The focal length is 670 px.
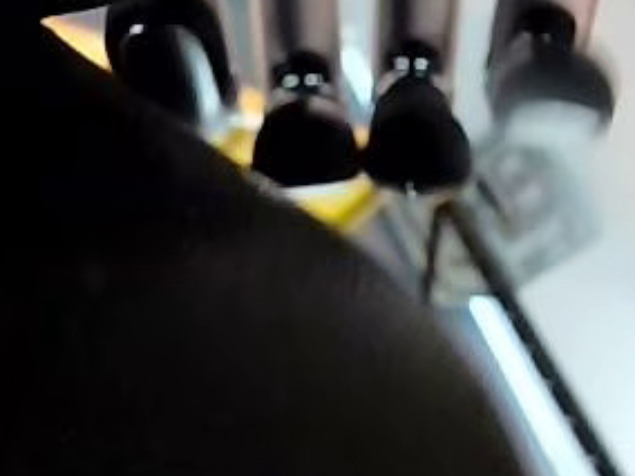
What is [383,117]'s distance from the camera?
129mm

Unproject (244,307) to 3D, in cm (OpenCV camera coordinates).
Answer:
(-0.6, 0.6, 5.7)

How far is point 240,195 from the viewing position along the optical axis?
67 millimetres

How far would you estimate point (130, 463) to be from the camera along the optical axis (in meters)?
0.05

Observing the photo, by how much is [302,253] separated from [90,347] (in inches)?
0.86

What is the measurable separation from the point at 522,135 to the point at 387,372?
6.7 centimetres

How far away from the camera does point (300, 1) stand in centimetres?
12.3

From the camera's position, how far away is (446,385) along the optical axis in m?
0.07

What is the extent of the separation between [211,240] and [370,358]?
18mm

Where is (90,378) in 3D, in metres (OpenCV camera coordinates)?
(-0.016, 0.010, 0.049)

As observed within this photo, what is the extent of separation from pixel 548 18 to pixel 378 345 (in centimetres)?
7.7

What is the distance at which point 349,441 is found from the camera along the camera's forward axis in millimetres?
57

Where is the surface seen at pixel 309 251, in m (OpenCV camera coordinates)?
(-0.001, 0.001, 0.065)

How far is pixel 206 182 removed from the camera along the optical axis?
6.6cm

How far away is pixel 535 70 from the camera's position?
0.11 metres

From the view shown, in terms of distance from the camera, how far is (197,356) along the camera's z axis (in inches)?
2.09
